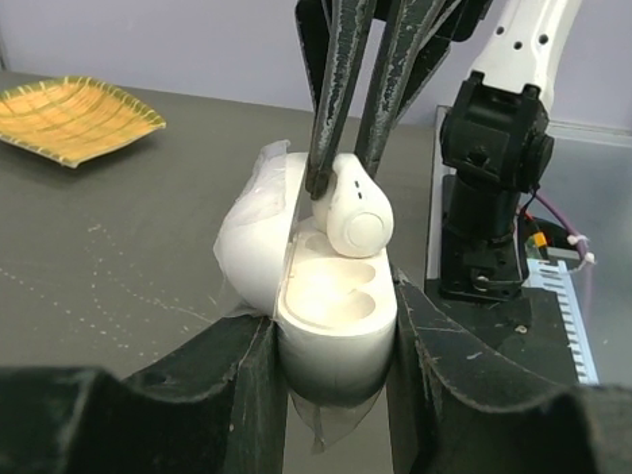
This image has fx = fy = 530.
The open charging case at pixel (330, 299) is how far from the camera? roughly 0.105 meters
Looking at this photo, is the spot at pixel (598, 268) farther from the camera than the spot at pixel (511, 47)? yes
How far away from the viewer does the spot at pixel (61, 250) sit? roughly 0.477 meters
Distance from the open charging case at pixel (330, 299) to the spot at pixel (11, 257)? roughly 0.448 meters
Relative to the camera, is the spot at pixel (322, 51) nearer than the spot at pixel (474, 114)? yes
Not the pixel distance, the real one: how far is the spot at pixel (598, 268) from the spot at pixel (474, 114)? roughly 0.202 meters
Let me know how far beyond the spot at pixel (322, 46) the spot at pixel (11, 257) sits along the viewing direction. roughly 0.304 meters
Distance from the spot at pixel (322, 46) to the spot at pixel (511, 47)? roughly 0.305 meters
